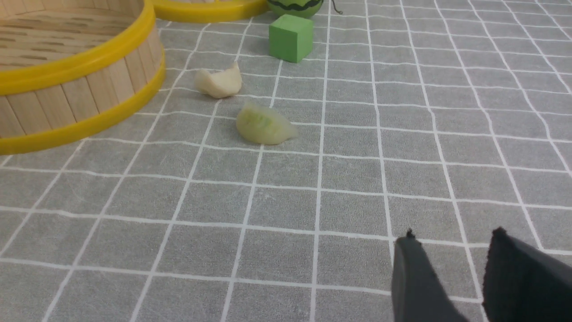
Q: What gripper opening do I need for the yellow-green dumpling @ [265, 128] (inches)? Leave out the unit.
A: 1.2
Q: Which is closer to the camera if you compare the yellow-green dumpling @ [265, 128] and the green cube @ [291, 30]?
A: yellow-green dumpling
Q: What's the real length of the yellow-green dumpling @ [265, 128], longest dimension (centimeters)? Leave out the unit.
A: 5.4
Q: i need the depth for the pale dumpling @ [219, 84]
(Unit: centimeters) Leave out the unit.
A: 37.2
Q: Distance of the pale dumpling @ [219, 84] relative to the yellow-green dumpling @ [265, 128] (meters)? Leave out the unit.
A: 0.074
